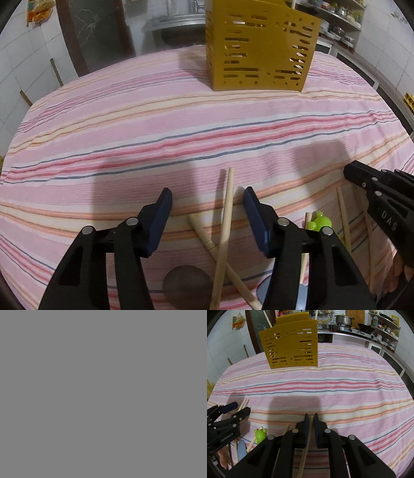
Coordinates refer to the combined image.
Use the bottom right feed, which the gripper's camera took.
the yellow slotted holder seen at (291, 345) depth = 166 mm
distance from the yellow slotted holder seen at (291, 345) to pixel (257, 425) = 195 mm
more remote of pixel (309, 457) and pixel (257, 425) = pixel (257, 425)
